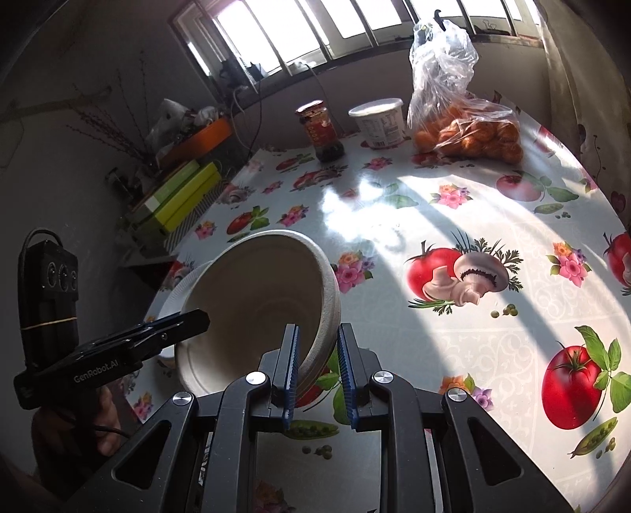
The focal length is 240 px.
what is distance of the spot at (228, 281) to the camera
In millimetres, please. approx. 196mm
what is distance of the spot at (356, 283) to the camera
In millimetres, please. approx. 249mm
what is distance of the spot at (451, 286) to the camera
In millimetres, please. approx. 197mm
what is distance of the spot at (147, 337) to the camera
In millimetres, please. approx. 125mm
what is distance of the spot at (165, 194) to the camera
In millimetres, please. approx. 592mm
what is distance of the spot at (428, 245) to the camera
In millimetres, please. approx. 238mm
